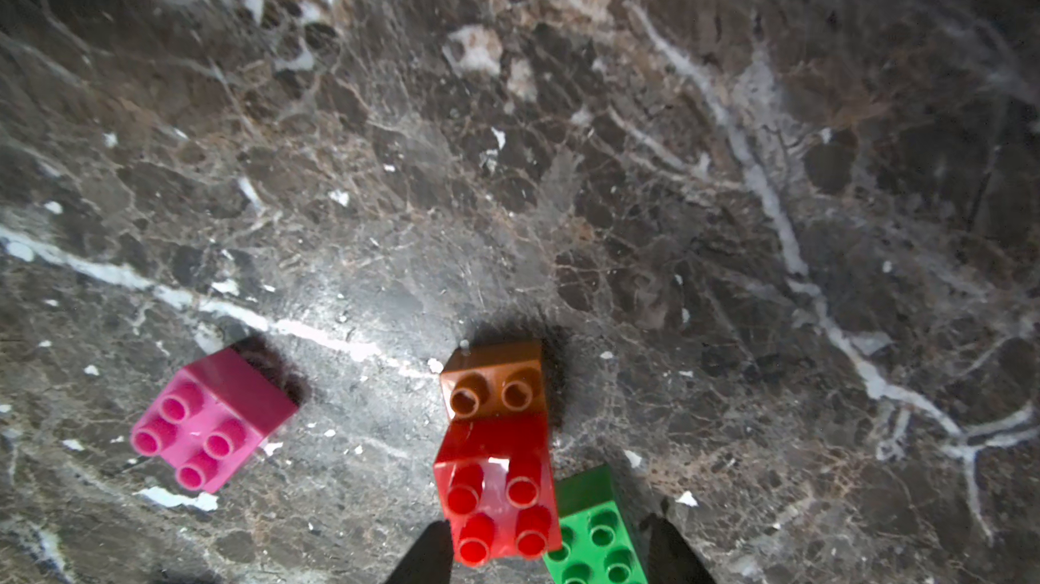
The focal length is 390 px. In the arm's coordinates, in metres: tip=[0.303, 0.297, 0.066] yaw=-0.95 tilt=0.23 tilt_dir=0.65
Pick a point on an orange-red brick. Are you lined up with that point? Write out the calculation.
Orange-red brick: at (496, 486)
Spot straight below the gripper: (546, 507)
Offset right in the image ~ -0.014 m
Offset up in the image ~ 0.005 m
Image right, in the arm's axes = (cos(yaw), sin(yaw)) = (cos(-0.95), sin(-0.95)) = (0.582, -0.813)
Image up, in the arm's axes = (-sin(yaw), cos(yaw)) = (0.813, 0.582)
Move = offset right * image right + offset up * image up = -0.014 * (0.582, -0.813) + 0.005 * (0.813, 0.582) = (-0.004, 0.014) m
Target = tip + move = (0.303, 0.297) + (-0.004, 0.014) = (0.299, 0.311) m
Length of the move = sqrt((-0.004)**2 + 0.014**2) = 0.015 m
Lined up (within 0.02 m)? 0.015 < 0.02, so yes
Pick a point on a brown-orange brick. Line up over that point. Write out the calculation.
Brown-orange brick: at (494, 378)
Spot straight below the gripper: (546, 507)
Offset right in the image ~ -0.017 m
Offset up in the image ~ 0.028 m
Image right, in the arm's axes = (cos(yaw), sin(yaw)) = (cos(-0.95), sin(-0.95)) = (0.582, -0.813)
Image up, in the arm's axes = (-sin(yaw), cos(yaw)) = (0.813, 0.582)
Move = offset right * image right + offset up * image up = -0.017 * (0.582, -0.813) + 0.028 * (0.813, 0.582) = (0.013, 0.030) m
Target = tip + move = (0.303, 0.297) + (0.013, 0.030) = (0.316, 0.327) m
Length of the move = sqrt(0.013**2 + 0.030**2) = 0.033 m
Lined up to begin with (within 0.02 m)? 0.033 >= 0.02, so no
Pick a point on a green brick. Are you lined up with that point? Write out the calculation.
Green brick: at (599, 567)
Spot straight below the gripper: (546, 507)
Offset right in the image ~ 0.020 m
Offset up in the image ~ -0.040 m
Image right, in the arm's axes = (cos(yaw), sin(yaw)) = (cos(-0.95), sin(-0.95)) = (0.582, -0.813)
Image up, in the arm's axes = (-sin(yaw), cos(yaw)) = (0.813, 0.582)
Move = offset right * image right + offset up * image up = 0.020 * (0.582, -0.813) + (-0.040) * (0.813, 0.582) = (-0.021, -0.040) m
Target = tip + move = (0.303, 0.297) + (-0.021, -0.040) = (0.282, 0.257) m
Length of the move = sqrt((-0.021)**2 + (-0.040)**2) = 0.045 m
Lined up (within 0.02 m)? 0.045 >= 0.02, so no
